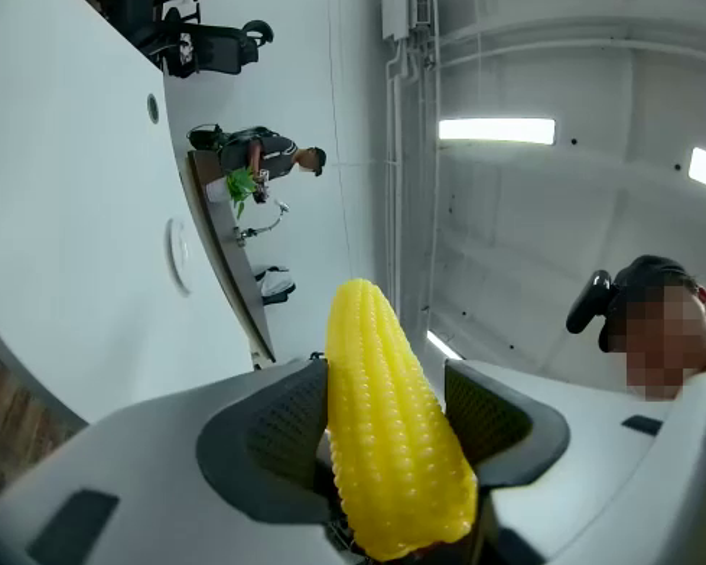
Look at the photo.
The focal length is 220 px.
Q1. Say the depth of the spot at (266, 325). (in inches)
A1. 61.5 in

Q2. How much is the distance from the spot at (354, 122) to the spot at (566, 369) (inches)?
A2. 184.8 in

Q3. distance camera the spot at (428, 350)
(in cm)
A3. 447.9 cm

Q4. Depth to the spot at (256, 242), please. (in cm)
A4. 284.5 cm

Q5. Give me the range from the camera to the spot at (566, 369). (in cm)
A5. 219.2 cm

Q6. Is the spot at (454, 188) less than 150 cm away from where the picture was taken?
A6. no

